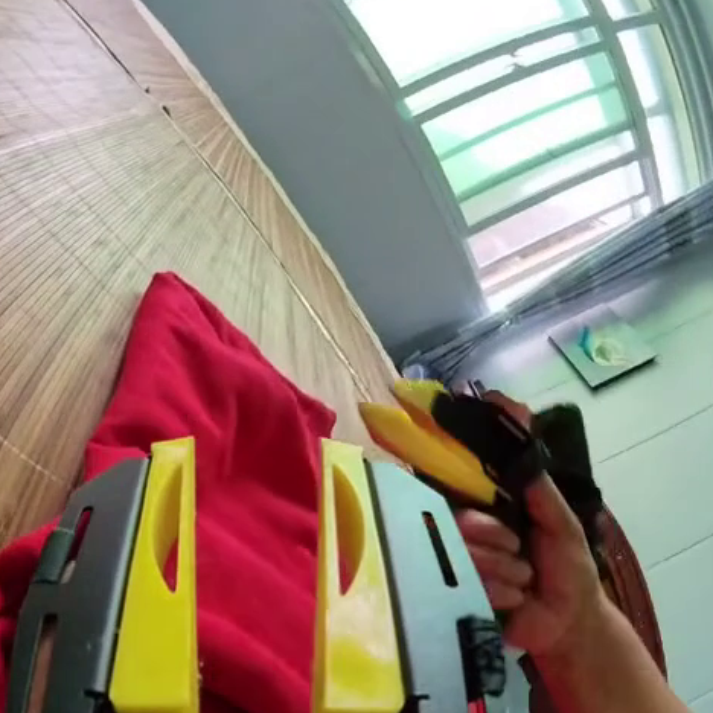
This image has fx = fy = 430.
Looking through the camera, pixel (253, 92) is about 198.7 centimetres away.
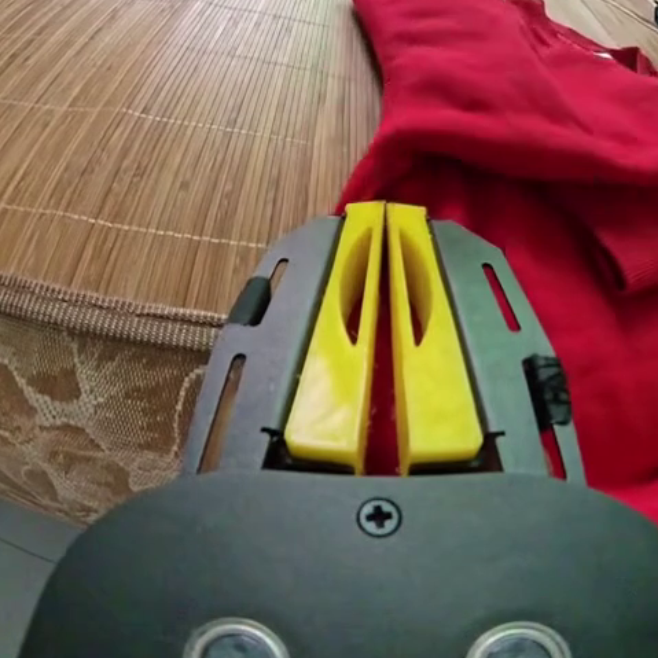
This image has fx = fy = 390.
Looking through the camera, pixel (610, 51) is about 35.8 centimetres away.
